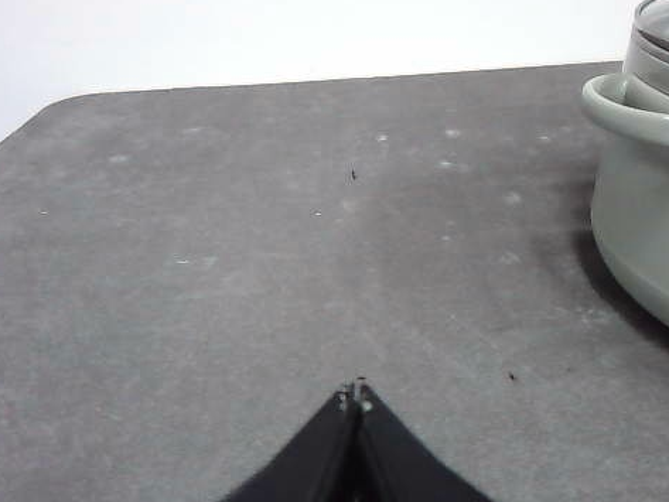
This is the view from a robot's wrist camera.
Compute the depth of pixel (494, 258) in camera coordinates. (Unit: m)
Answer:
0.396 m
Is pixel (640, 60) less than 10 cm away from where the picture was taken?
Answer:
no
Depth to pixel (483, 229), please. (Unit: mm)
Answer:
428 mm
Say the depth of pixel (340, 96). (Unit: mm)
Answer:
710 mm
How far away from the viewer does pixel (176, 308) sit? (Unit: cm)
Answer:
37.1 cm
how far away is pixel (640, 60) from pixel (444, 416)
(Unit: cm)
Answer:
18.7 cm
